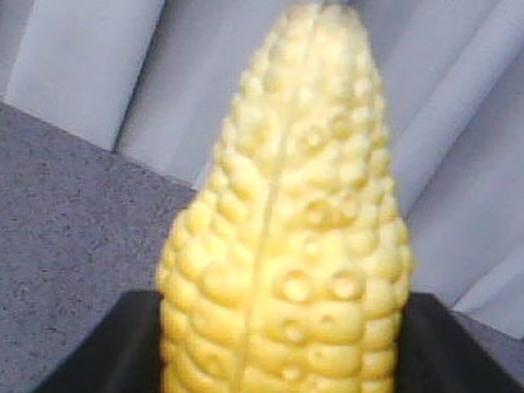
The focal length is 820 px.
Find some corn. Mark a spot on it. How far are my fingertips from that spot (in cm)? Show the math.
Where the fingertips would meet: pixel (282, 355), depth ≈ 12.0 cm
Corn: pixel (284, 274), depth ≈ 10.4 cm
Ahead = object depth − fingertip depth = 10.4 − 12.0 = -1.6 cm
Right of the fingertips ≈ 0.0 cm
Down from the fingertips ≈ -1.4 cm
Distance = √(ahead² + right² + down²) = √((-1.6)² + 0.0² + (-1.4)²) = 2.1 cm
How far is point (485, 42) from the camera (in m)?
0.57
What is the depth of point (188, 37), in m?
0.63
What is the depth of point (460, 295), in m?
0.74
